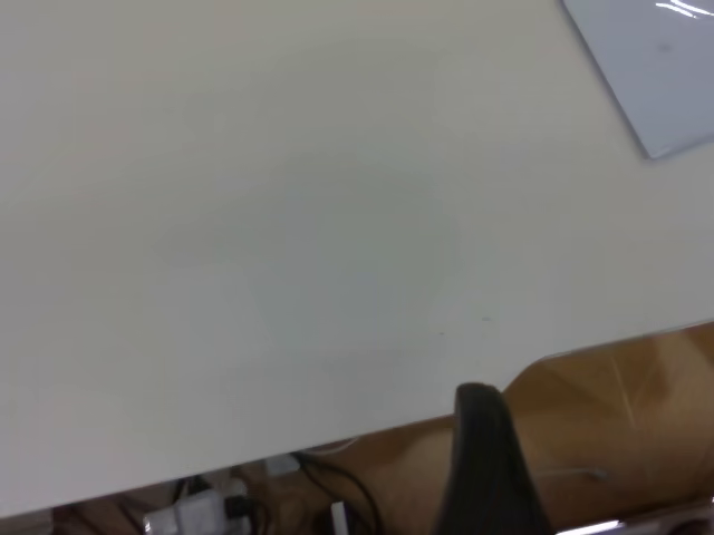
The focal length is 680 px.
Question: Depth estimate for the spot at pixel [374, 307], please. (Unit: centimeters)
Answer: Around 50.2 cm.

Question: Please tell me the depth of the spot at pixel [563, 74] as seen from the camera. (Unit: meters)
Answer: Around 0.541 m.

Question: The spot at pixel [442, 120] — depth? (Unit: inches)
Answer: Around 21.2 in.

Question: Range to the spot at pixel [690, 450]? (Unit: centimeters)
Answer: Around 113.3 cm.

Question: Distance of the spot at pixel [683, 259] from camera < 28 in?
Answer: Yes.

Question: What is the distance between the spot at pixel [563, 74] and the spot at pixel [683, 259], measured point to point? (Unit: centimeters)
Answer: Around 17.0 cm.

